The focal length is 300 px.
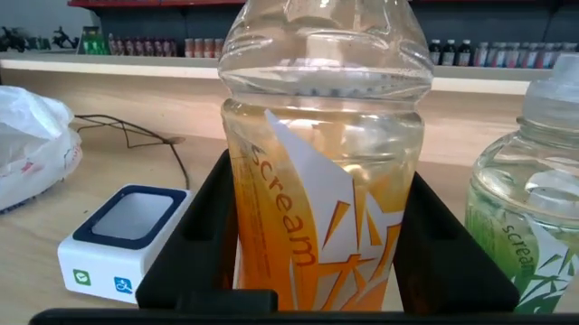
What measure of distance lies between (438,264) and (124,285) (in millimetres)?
280

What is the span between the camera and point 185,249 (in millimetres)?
75

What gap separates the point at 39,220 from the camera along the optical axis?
0.425 metres

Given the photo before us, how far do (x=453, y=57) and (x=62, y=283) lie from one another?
1.837 metres

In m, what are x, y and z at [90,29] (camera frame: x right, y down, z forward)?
(-1.369, -0.929, 2.024)

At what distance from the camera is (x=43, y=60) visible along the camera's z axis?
0.651 m

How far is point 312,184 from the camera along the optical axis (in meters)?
0.078

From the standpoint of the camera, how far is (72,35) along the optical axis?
3.176 metres

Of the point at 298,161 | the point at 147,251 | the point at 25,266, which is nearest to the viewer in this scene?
the point at 298,161

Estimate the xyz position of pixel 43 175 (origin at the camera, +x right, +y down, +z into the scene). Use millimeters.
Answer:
(-387, 21, 462)

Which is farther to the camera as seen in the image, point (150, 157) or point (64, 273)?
point (150, 157)

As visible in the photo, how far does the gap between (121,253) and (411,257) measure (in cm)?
27.1

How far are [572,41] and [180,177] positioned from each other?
2.033 meters

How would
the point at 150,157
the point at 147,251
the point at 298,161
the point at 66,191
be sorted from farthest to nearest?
1. the point at 150,157
2. the point at 66,191
3. the point at 147,251
4. the point at 298,161

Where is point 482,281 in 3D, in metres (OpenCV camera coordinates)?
(0.046, 0.028, 0.068)

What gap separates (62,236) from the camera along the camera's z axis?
0.395 meters

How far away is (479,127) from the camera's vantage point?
1.661 ft

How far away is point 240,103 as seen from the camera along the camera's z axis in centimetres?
8.3

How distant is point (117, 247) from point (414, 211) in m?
0.281

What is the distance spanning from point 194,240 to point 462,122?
1.816 ft

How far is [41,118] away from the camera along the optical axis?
1.772 feet

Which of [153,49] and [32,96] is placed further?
[153,49]

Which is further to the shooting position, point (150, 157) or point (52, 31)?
point (52, 31)
